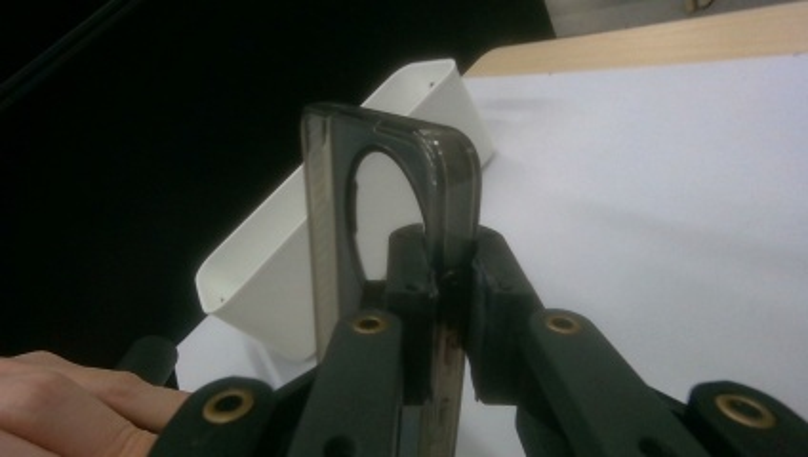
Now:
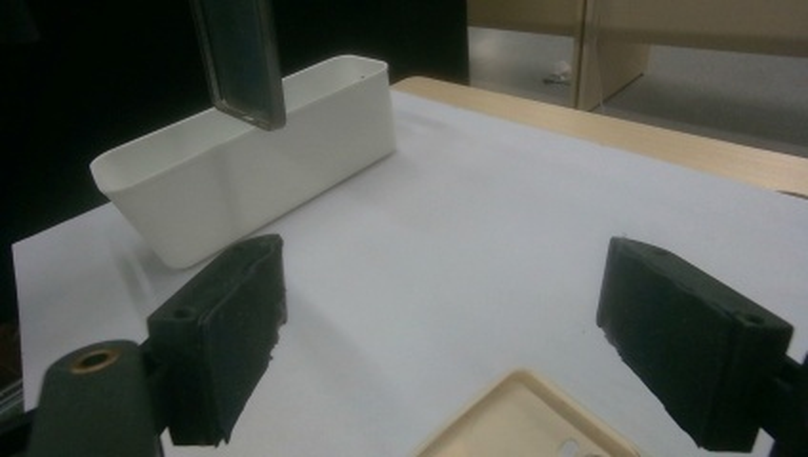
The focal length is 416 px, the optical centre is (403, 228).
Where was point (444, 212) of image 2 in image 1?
[582, 221]
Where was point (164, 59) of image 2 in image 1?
[253, 127]
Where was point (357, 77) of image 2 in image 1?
[427, 85]
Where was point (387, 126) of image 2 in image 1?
[477, 130]
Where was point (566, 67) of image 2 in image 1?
out of view
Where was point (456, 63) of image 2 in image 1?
[532, 17]
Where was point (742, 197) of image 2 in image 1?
out of view
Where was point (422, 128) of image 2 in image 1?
[518, 115]
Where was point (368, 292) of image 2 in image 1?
hidden
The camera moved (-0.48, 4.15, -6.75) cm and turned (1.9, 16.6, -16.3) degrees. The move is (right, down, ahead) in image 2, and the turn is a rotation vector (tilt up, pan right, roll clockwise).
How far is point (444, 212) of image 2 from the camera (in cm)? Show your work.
In image 1: (582, 221)
Lens distortion: small
Corrected for the turn = (582, 221) rotated by (-1.9, -16.6, 16.3) degrees = (447, 265)
Parallax in y = 265 − 212 = 53 px
Pixels from centre = 265 − 228 = 37 px
Depth = (focal length × move down − pixels from centre × move ahead) ÷ parallax = (416 × 4.15 − 37 × (-6.75)) ÷ 53 = (1726.4 − (-249.75)) ÷ 53 = 1976.15 ÷ 53 = 37.3 cm
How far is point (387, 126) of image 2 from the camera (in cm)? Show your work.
In image 1: (477, 130)
Lens distortion: small
Corrected for the turn = (477, 130) rotated by (-1.9, -16.6, 16.3) degrees = (379, 153)
Parallax in y = 153 − 126 = 27 px
Pixels from centre = 153 − 228 = -75 px
Depth = (focal length × move down − pixels from centre × move ahead) ÷ parallax = (416 × 4.15 − (-75) × (-6.75)) ÷ 27 = (1726.4 − 506.25) ÷ 27 = 1220.15 ÷ 27 = 45.2 cm
